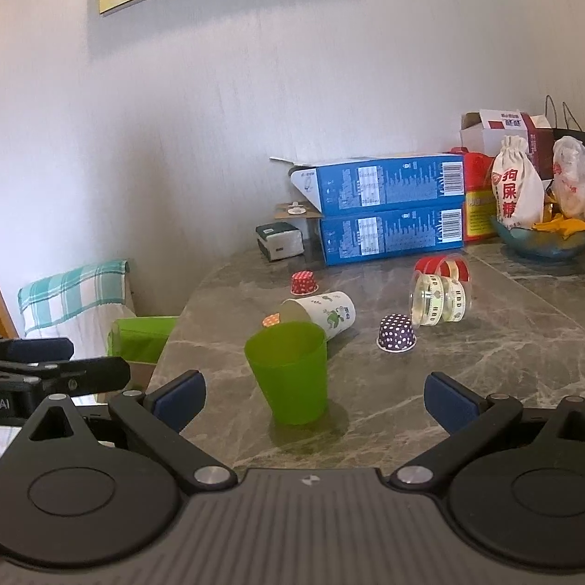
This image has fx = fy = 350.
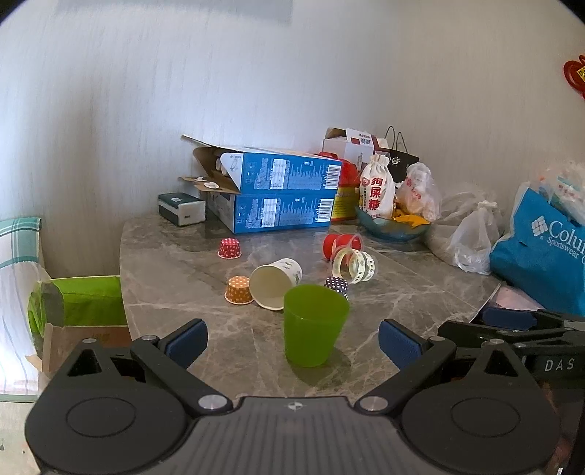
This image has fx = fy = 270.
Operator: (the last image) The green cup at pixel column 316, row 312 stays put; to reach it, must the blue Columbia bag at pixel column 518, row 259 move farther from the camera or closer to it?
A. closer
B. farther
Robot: A
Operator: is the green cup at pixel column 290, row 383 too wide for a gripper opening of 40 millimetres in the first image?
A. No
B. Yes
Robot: B
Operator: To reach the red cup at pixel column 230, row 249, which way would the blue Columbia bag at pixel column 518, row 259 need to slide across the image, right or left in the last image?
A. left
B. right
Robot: A
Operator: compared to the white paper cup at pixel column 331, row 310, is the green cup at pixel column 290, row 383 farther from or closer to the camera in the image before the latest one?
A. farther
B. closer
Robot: B
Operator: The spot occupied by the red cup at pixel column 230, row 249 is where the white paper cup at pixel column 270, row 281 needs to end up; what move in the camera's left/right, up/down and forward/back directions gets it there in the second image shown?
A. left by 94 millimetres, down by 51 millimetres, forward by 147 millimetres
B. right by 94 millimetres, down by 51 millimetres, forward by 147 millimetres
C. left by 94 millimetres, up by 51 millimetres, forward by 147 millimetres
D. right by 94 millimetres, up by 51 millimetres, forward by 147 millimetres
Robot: C
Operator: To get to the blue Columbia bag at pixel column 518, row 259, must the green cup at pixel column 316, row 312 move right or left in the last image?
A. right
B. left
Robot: A
